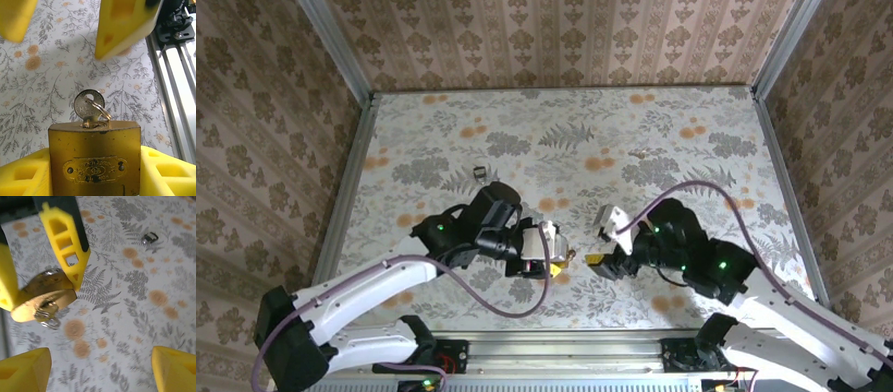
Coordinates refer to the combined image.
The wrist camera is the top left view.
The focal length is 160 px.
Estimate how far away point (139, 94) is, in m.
0.291
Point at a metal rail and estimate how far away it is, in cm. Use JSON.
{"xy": [182, 94], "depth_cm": 27.7}
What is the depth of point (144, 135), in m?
0.262
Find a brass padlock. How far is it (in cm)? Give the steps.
Pixel: (94, 159)
Opposite edges: (48, 142), (140, 142)
Apparent span = 140 - 48 = 92 px
Actual span ~ 4.7 cm
Distance from the camera = focal length * actual span / apparent span = 160 * 4.7 / 92 = 8.2 cm
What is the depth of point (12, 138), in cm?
30.1
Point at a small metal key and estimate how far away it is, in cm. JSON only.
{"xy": [89, 105], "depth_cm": 8.3}
